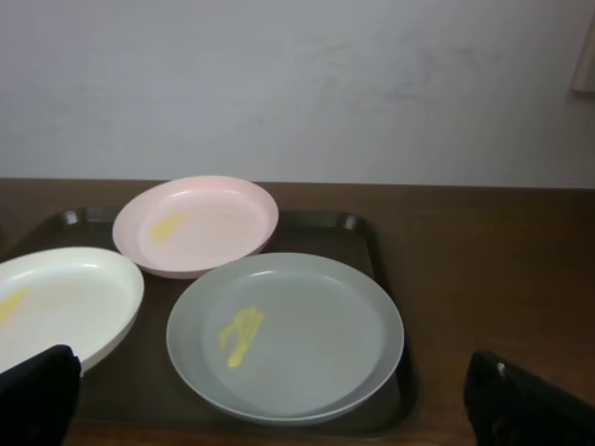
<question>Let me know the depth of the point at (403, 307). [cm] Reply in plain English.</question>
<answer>Looks like 37.5 cm.</answer>
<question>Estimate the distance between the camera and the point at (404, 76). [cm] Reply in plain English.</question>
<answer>55.7 cm.</answer>
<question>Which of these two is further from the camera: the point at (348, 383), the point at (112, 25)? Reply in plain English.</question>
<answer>The point at (112, 25), by depth.</answer>
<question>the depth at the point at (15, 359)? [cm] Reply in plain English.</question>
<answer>The camera is 30.4 cm from the point at (15, 359).</answer>
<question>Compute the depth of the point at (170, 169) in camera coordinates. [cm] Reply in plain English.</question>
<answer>Close to 62.7 cm.</answer>
